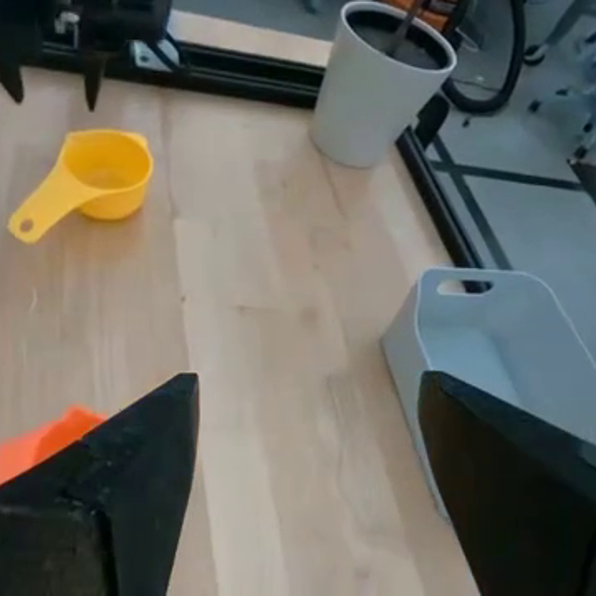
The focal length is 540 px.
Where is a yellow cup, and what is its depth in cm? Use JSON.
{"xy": [105, 168], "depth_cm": 48.0}
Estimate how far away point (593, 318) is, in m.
2.092
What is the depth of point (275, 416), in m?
0.408
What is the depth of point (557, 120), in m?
3.033
